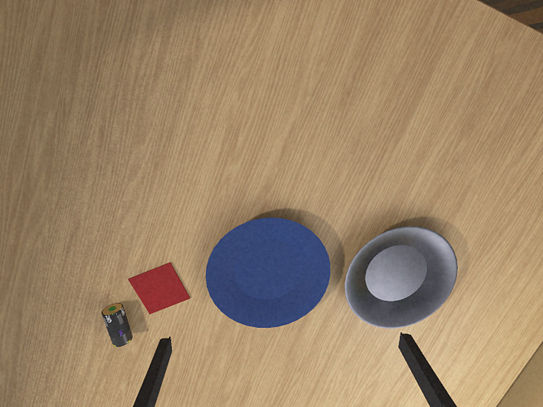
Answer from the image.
[INFO] camera-nearest of the battery at (x=117, y=325) and the spot at (x=480, y=301): The battery at (x=117, y=325).
[INFO] camera-nearest of the spot at (x=495, y=289) and the spot at (x=437, y=72): The spot at (x=437, y=72).
[INFO] camera-nearest of the spot at (x=299, y=377) and the tile at (x=159, y=288): The tile at (x=159, y=288).
[INFO] camera-nearest of the spot at (x=100, y=275) and the spot at (x=240, y=53): The spot at (x=240, y=53).
[INFO] camera-nearest of the plate at (x=268, y=272) and the spot at (x=529, y=24): The plate at (x=268, y=272).
[INFO] real distance the plate at (x=268, y=272) to the tile at (x=159, y=288): 14.4 cm.
